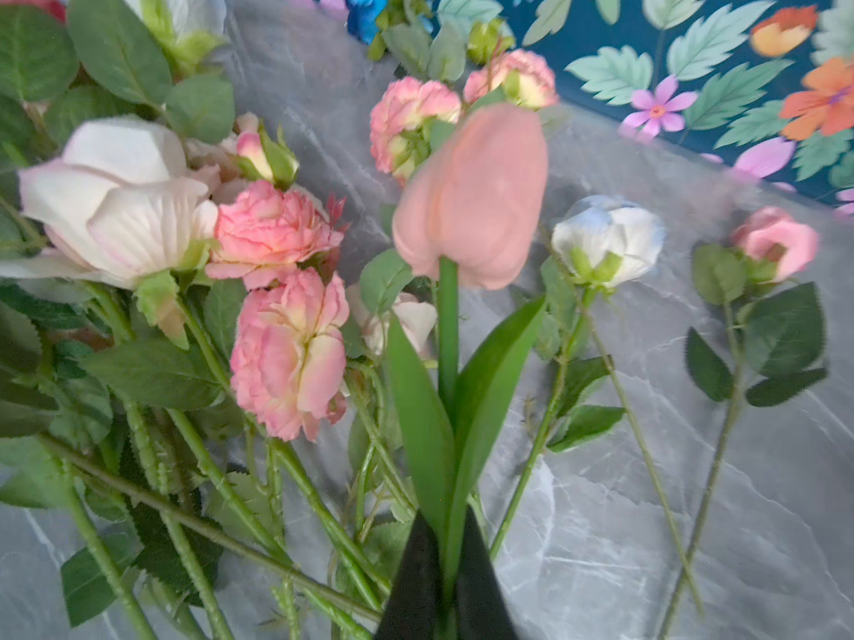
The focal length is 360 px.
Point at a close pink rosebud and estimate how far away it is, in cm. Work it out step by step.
Position in the image: (276, 227)
Opposite edges: (266, 285), (288, 190)
Size in pixels = sqrt((288 - 266)^2 + (285 - 190)^2) = 98 px
True size ≈ 4.9 cm
Depth = focal length * true size / size in pixels = 360 * 4.9 / 98 = 18.0 cm
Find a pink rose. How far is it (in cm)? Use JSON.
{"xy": [287, 357], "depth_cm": 15.7}
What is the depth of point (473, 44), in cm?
29.1
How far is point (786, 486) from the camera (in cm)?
26.5
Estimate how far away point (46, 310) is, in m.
0.18
